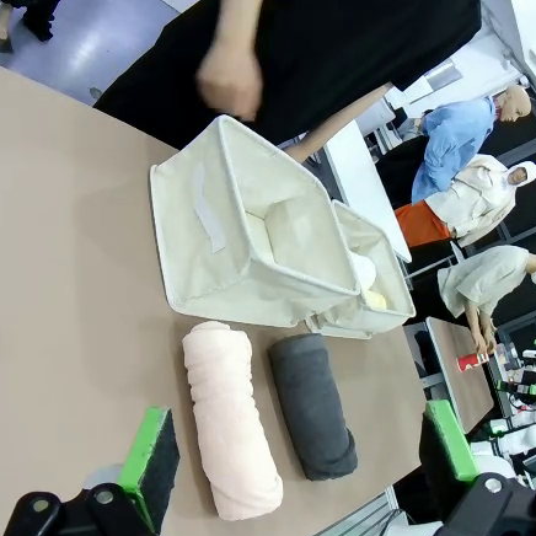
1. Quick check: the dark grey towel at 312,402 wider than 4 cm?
yes
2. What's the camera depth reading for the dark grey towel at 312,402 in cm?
roughly 58.4 cm
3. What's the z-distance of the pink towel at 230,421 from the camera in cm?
roughly 43.7 cm
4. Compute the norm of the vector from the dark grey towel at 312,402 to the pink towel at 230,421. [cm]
roughly 17.3 cm
